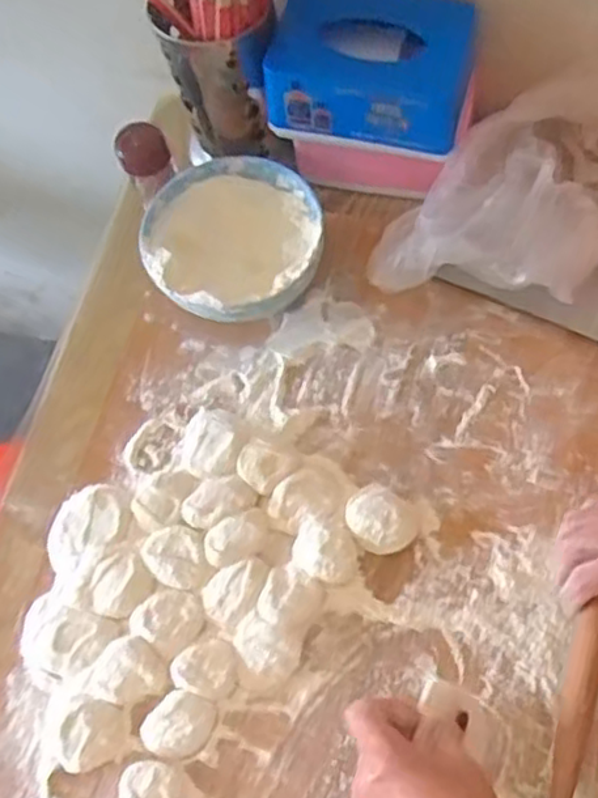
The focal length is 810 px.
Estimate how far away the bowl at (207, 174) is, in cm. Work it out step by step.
Opposite edges: (138, 239), (324, 239)
True size ≈ 15.8 cm
Size in the image = 324 - 138 = 186 px
Depth = focal length × true size / size in the image = 810 × 15.8 / 186 = 68.8 cm
